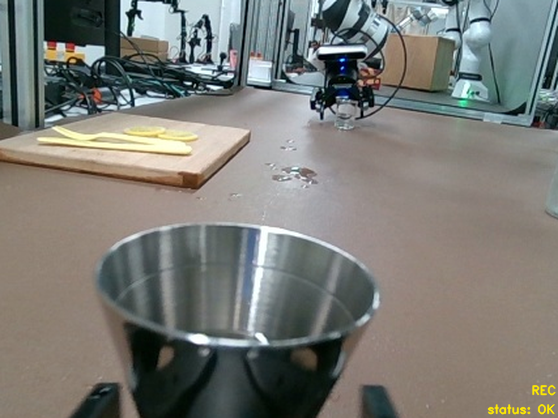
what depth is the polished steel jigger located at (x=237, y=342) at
Depth: 6.8 centimetres.
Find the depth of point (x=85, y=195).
47.4 centimetres from the camera.
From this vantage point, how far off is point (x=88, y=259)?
Roughly 34.4 centimetres.
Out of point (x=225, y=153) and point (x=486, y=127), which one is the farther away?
Probably point (x=486, y=127).
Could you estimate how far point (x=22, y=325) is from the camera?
Its depth is about 26.0 centimetres.
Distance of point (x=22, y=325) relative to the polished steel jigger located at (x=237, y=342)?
I get 23.4 centimetres.
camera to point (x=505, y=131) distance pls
149.4 centimetres.
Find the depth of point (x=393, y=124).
Its depth is about 130.8 centimetres.
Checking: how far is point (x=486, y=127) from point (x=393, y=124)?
About 43.1 centimetres apart.
